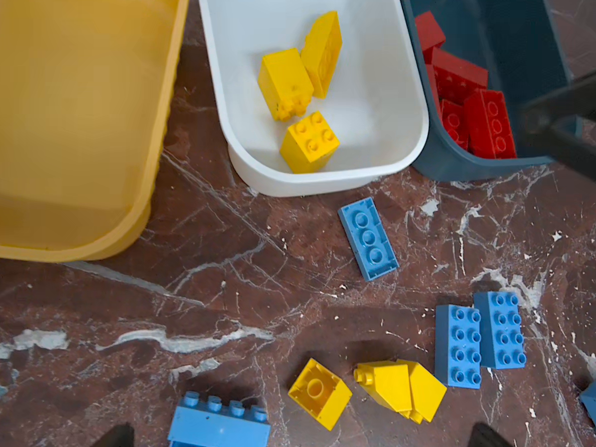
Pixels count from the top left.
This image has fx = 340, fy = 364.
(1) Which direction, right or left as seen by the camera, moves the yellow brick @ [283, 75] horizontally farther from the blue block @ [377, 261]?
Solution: Left.
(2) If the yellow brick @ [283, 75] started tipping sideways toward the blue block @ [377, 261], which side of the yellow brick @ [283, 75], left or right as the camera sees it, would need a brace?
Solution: Right.
